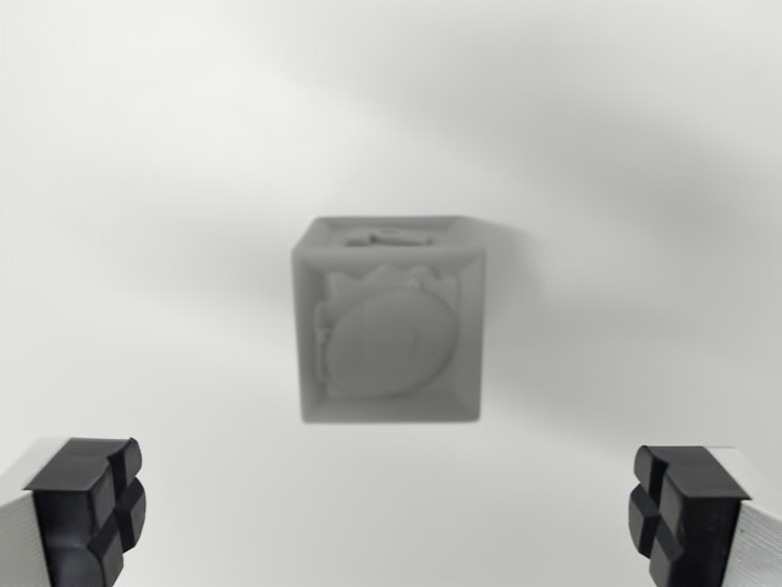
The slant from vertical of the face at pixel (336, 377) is 88 degrees.
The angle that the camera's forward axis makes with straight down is 16 degrees.
